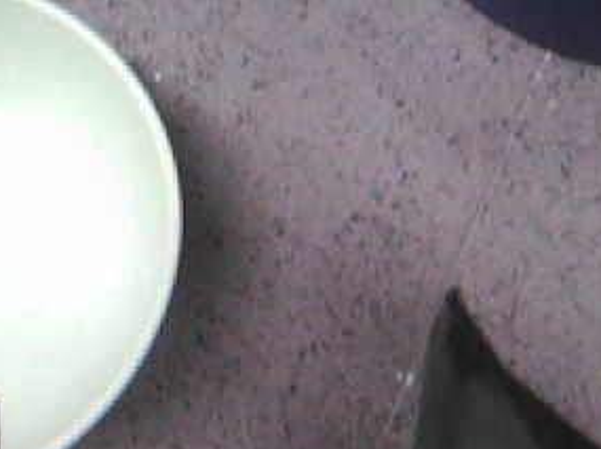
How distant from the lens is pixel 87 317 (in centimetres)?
27.6

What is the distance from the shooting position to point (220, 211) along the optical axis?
30.2 cm

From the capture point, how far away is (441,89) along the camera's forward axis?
12.58 inches

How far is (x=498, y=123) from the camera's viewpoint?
319 millimetres

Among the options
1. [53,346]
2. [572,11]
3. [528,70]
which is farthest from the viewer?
[528,70]

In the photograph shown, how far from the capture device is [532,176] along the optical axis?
12.40 inches

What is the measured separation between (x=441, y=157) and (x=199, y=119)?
0.241 ft

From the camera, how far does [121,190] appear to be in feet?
0.89

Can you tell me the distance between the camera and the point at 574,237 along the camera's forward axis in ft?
1.02

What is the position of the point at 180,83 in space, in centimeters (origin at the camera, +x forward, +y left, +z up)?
(31.1, 3.7, 4.3)

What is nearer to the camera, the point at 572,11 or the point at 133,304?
the point at 133,304

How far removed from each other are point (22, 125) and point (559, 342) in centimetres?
16.4

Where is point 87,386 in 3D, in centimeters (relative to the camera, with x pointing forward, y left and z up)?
(24.1, 5.0, -3.8)

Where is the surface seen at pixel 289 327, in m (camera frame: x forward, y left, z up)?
(0.295, 0.003, -0.029)

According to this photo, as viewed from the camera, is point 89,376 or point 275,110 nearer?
point 89,376

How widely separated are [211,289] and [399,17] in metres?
0.10

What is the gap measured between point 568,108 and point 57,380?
0.17m

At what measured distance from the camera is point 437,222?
30.8 centimetres

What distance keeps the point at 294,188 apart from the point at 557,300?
81 millimetres

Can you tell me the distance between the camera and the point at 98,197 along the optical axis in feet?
0.92

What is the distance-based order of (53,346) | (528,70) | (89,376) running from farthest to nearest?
(528,70), (53,346), (89,376)

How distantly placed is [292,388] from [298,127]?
7.7cm

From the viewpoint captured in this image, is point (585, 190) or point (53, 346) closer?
point (53, 346)
